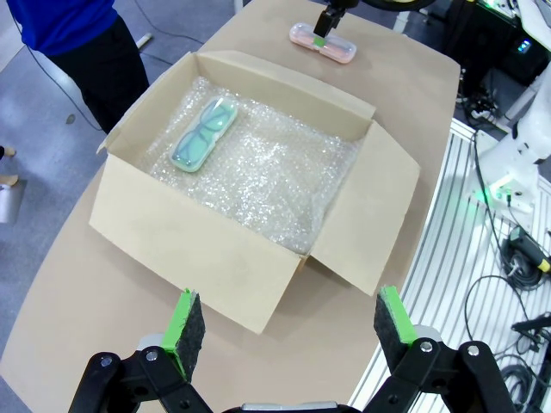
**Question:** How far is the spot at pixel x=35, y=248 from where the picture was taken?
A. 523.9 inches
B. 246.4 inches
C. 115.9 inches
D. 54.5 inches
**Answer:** D.

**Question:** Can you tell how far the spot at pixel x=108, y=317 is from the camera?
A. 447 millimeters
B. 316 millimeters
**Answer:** A.

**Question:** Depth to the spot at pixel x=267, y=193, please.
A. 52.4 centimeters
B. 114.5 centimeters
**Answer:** A.

